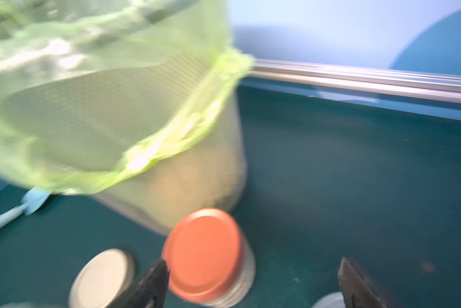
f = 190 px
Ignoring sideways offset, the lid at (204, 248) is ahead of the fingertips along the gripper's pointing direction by 7.7 cm.
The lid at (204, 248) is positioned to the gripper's left.
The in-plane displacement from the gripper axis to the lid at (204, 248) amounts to 4.8 cm left and 7.5 cm down.
